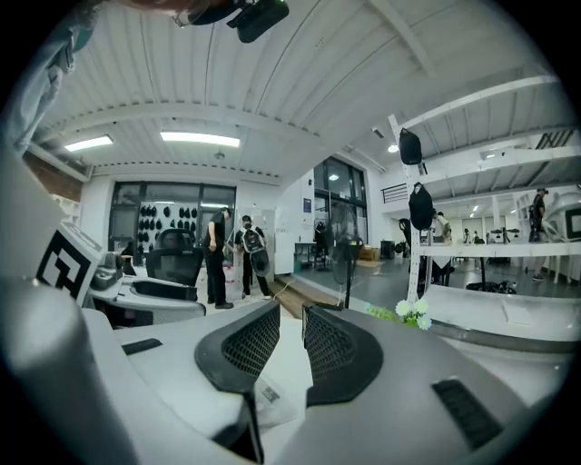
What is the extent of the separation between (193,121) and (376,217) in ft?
23.464

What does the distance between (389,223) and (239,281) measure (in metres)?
7.520

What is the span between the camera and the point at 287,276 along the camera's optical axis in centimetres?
333.0

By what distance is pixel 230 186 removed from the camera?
343.0cm

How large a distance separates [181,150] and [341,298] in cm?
399.1

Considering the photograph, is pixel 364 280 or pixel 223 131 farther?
pixel 364 280

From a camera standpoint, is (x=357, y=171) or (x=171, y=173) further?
(x=357, y=171)

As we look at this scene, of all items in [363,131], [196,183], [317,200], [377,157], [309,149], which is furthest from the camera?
[377,157]

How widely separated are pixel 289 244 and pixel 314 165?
6.265ft

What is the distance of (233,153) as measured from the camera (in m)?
2.482

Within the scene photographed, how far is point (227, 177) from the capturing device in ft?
10.032

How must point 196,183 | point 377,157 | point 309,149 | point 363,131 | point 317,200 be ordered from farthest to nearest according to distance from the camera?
1. point 377,157
2. point 317,200
3. point 196,183
4. point 309,149
5. point 363,131

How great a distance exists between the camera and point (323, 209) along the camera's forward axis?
4844mm

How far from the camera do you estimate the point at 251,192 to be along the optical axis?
340.1cm

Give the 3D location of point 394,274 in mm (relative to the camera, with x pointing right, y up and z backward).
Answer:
(2520, -1002, -2842)

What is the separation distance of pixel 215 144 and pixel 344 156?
5066mm

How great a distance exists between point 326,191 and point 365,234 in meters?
2.837

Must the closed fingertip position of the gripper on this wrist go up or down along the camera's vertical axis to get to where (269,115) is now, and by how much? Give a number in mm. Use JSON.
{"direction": "up", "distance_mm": 1766}

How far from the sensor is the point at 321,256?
437.8 centimetres

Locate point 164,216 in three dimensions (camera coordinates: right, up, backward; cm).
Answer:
(-319.0, 43.7, -269.8)

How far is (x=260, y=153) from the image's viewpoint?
2540 mm

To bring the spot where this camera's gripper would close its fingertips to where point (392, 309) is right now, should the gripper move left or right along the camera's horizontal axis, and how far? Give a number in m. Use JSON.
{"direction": "right", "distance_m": 1.258}

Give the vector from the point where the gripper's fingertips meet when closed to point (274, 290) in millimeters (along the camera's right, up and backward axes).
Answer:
(-344, -1085, -2541)

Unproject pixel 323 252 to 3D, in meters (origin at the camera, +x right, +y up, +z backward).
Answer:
(1.038, -0.622, -4.401)

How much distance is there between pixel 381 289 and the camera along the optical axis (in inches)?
80.82

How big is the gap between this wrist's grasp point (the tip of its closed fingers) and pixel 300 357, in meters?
0.370

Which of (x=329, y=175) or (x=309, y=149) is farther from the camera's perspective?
(x=329, y=175)
